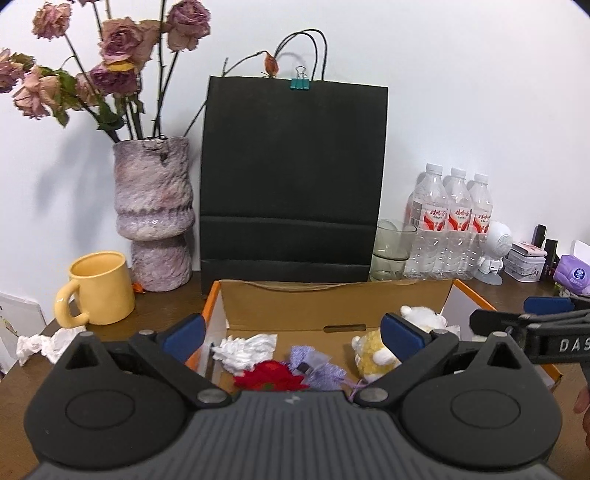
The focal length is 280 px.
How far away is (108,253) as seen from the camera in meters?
0.36

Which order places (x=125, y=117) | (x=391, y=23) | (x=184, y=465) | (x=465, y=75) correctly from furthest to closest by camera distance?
(x=465, y=75)
(x=391, y=23)
(x=125, y=117)
(x=184, y=465)

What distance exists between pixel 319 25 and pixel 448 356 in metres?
0.53

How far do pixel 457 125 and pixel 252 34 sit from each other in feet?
1.43

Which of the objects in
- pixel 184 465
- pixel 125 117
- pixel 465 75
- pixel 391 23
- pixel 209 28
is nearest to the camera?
pixel 184 465

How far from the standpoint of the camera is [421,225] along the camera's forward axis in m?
0.47

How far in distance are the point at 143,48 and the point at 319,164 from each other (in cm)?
27.7

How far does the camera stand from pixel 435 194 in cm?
45.4

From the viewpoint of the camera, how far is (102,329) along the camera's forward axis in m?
0.30

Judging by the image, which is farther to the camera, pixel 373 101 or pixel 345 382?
pixel 373 101

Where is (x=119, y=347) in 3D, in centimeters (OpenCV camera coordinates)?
(-6.3, 3.6, 8.1)

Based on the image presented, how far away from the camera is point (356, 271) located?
41.1 cm

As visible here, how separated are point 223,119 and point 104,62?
0.599ft

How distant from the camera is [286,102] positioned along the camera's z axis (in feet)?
1.11

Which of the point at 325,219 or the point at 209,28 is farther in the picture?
the point at 325,219

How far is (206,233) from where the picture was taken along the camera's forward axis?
37.9 cm

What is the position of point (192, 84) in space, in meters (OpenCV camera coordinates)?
(-0.179, -0.288, 0.403)

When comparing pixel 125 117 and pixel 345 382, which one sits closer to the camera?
pixel 345 382

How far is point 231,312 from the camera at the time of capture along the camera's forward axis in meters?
0.33

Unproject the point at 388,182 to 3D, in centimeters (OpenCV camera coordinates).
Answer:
(17.9, -12.4, 49.1)

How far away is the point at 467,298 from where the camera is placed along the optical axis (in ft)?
1.04

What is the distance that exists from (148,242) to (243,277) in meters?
0.16

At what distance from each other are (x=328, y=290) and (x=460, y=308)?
195mm
